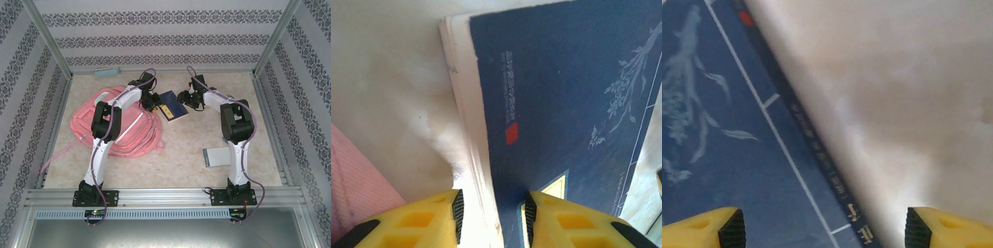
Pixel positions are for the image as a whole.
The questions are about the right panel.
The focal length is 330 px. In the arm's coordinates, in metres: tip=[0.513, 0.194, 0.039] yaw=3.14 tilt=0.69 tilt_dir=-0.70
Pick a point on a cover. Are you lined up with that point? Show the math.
Cover: at (682, 122)
Spot straight below the gripper: (848, 208)
Error right in the image: about -0.073 m
Error up in the image: about 0.025 m
Image right, in the arm's axes = (cos(yaw), sin(yaw)) = (cos(3.14), sin(3.14)) = (-1.000, 0.002)
Image up, in the arm's axes = (-sin(yaw), cos(yaw)) = (-0.002, -1.000)
Move = error right * image right + error up * image up = -0.073 * (-1.000, 0.002) + 0.025 * (-0.002, -1.000) = (0.073, -0.025) m
New position = tip + move = (0.513, 0.194) + (0.073, -0.025) = (0.586, 0.169) m
Length of the move = sqrt(0.073^2 + (-0.025)^2) = 0.077 m
Lined up (within 0.02 m)? 0.077 >= 0.02, so no
